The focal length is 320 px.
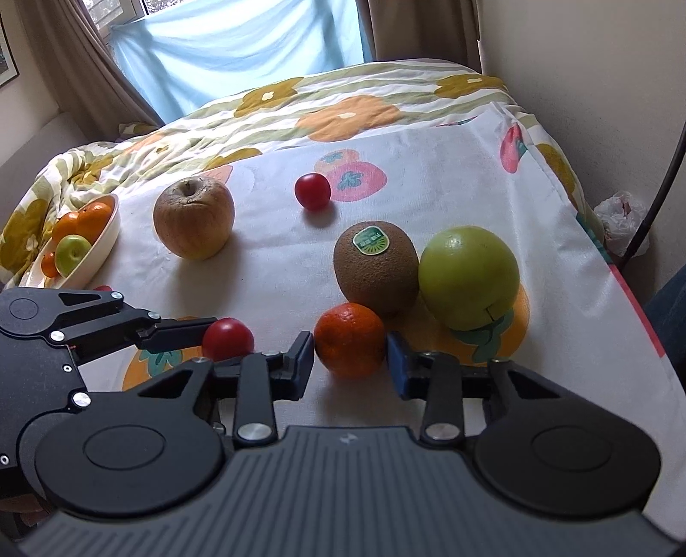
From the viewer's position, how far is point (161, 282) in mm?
250

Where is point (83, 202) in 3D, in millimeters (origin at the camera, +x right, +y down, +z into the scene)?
(-1006, -236, 893)

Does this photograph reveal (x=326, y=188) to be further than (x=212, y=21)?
No

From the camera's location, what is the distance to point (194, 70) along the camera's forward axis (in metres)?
1.30

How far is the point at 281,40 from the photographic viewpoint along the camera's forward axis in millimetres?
1248

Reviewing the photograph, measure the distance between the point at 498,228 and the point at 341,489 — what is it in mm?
213

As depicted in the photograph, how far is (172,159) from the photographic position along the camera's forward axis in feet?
3.08

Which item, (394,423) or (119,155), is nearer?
(394,423)

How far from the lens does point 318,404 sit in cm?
15.9

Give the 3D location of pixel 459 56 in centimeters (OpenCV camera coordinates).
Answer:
(50.6, -93.2, 114.6)

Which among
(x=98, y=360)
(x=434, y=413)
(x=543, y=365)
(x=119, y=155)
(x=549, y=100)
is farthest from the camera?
(x=119, y=155)

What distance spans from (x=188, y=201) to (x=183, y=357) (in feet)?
0.38

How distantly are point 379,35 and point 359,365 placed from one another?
1.45 metres

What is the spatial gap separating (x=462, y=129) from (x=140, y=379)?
383 millimetres

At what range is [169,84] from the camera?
1.33 metres

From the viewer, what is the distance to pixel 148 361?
19.7 centimetres

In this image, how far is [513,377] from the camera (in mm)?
79

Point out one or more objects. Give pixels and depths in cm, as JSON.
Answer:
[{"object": "fruit-print cloth", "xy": [450, 180], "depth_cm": 25.9}, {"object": "green apple", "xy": [468, 277], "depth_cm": 14.4}, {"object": "white bowl", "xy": [105, 236], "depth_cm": 28.1}, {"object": "russet apple", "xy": [194, 217], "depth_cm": 21.9}, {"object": "kiwi", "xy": [376, 267], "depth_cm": 17.0}]
